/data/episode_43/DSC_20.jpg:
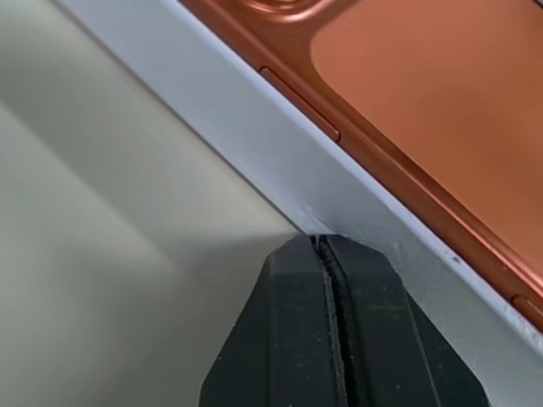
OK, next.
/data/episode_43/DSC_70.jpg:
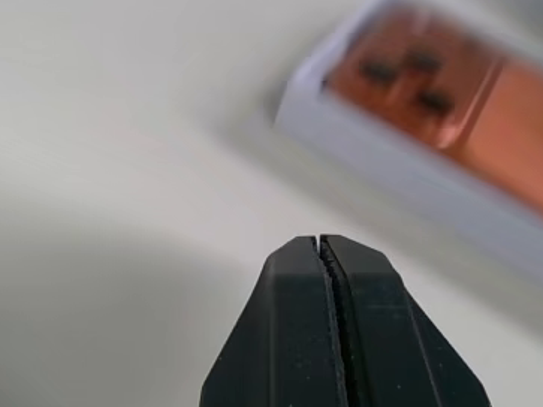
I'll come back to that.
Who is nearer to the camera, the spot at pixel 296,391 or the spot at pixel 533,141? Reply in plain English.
In this photo, of the spot at pixel 296,391 and the spot at pixel 533,141, the one closer to the camera is the spot at pixel 296,391.
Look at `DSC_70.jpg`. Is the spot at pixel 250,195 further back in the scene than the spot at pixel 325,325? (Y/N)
Y.
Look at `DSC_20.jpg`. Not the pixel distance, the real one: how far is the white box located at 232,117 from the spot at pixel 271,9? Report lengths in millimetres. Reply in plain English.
In the real scene, the white box located at 232,117 and the spot at pixel 271,9 are separated by 19 mm, point to point.
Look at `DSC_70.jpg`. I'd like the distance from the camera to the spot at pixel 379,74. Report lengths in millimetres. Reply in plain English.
The depth of the spot at pixel 379,74 is 178 mm.
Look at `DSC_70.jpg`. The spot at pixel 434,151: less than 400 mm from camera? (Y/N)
Y.
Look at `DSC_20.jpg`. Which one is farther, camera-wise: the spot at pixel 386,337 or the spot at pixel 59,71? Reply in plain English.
In terms of distance to the camera, between the spot at pixel 386,337 and the spot at pixel 59,71 the larger belongs to the spot at pixel 59,71.
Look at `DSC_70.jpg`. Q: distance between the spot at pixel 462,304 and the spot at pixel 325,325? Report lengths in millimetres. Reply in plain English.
The distance of the spot at pixel 462,304 from the spot at pixel 325,325 is about 98 mm.
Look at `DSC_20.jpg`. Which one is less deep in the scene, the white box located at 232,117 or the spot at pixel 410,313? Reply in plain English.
Of the two, the white box located at 232,117 and the spot at pixel 410,313, the one nearest the camera is the spot at pixel 410,313.
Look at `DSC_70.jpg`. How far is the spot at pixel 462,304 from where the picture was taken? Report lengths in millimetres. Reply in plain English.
The spot at pixel 462,304 has a depth from the camera of 155 mm.
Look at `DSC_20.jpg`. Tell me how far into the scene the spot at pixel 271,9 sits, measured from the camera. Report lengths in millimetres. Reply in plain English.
The distance from the camera to the spot at pixel 271,9 is 98 mm.
